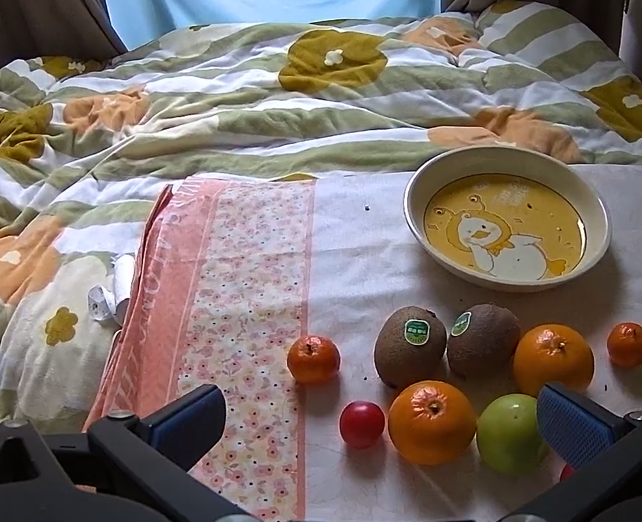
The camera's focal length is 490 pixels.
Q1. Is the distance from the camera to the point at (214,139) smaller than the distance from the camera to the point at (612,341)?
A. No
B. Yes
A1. A

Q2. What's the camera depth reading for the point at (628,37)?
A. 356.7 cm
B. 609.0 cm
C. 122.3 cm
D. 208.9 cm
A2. C

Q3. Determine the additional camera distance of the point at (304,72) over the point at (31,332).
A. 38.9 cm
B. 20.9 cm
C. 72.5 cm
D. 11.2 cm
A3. A

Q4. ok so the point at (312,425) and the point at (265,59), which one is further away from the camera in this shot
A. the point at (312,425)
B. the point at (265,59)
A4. B

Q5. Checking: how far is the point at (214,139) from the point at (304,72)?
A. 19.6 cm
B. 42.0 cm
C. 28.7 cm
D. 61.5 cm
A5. C

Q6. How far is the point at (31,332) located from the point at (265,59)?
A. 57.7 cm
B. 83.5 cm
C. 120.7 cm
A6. B

